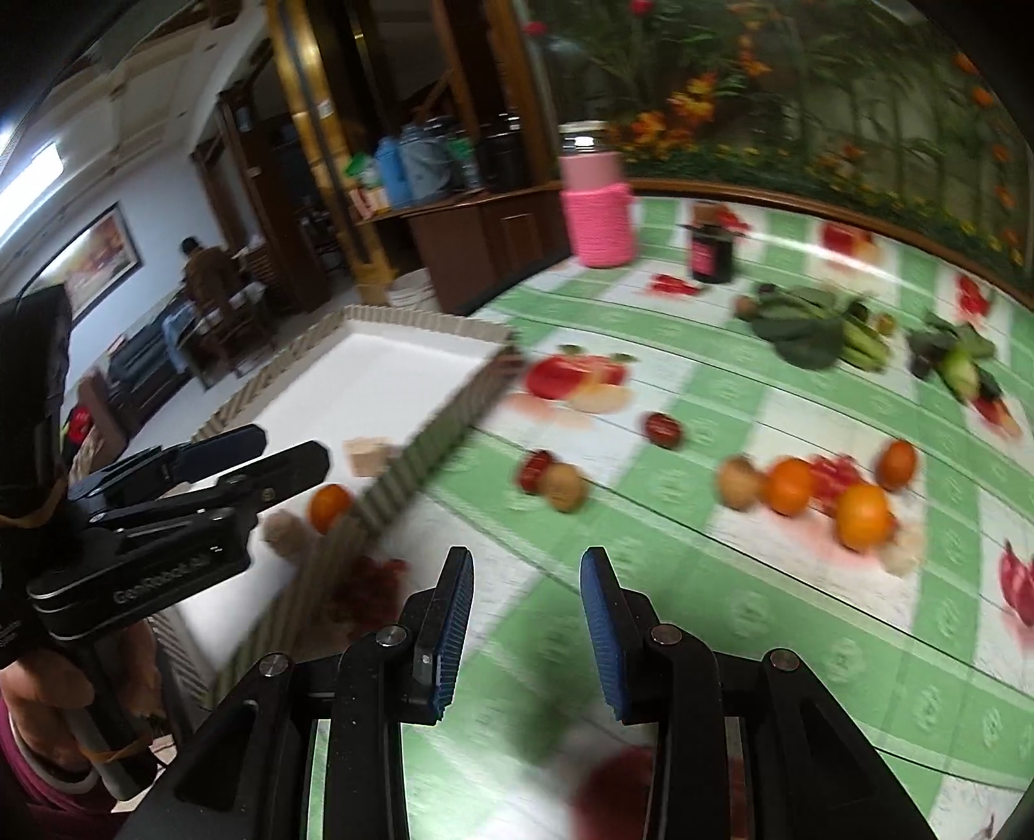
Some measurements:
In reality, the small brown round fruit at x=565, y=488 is 2.7 cm wide.
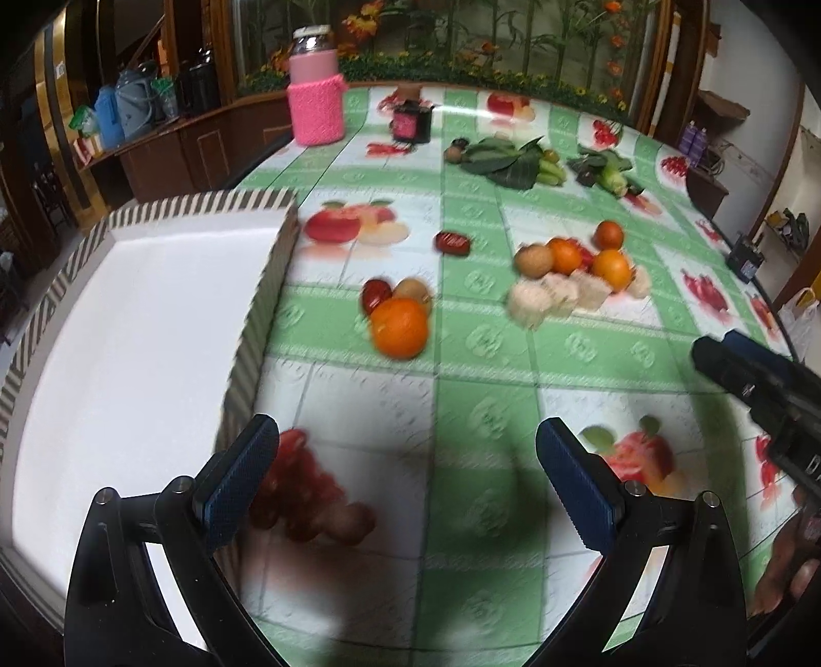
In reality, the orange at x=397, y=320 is 2.9 cm wide.
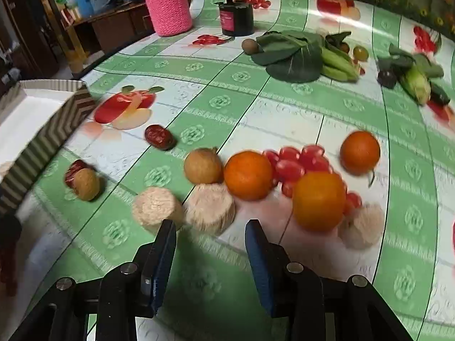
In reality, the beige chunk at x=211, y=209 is 2.8 cm wide.
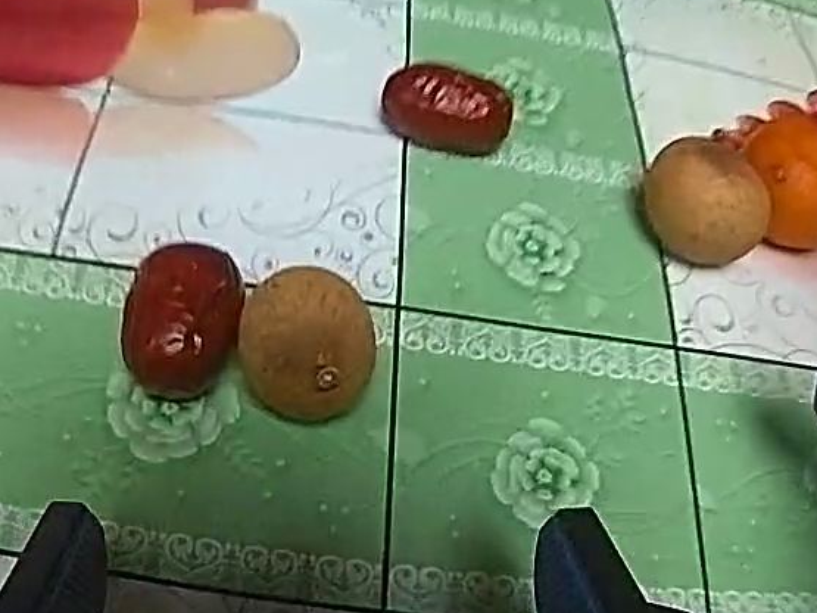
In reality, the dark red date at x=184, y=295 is 1.9 cm wide.
